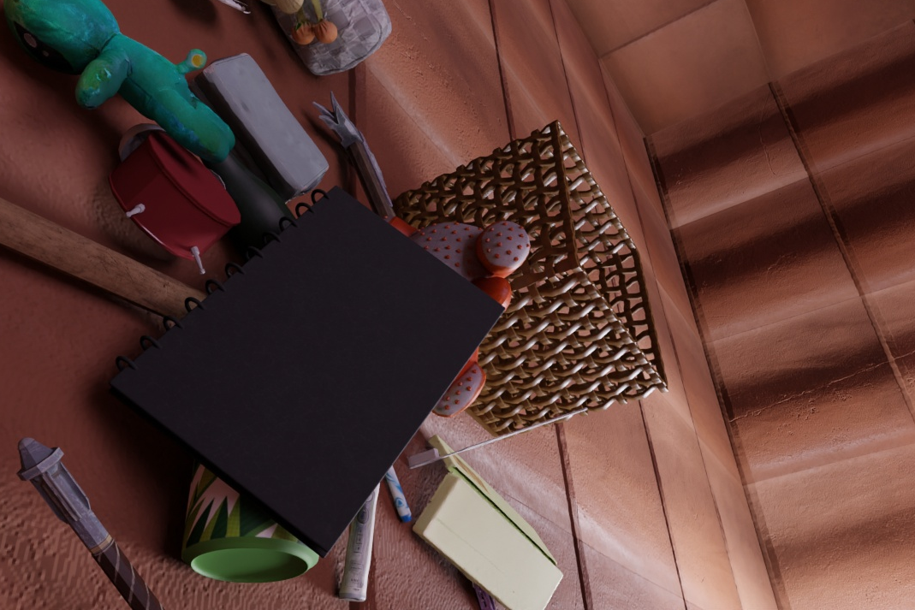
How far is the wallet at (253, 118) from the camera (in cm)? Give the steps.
Opposite edges: (215, 60), (310, 191)
True size ≈ 14.0 cm
Size in pixels = √((310 − 215)² + (191 − 60)²) = 162 px
Focal length ≈ 790 px
Distance = focal length × true size ÷ size in pixels = 790 × 14.0 ÷ 162 = 68.3 cm
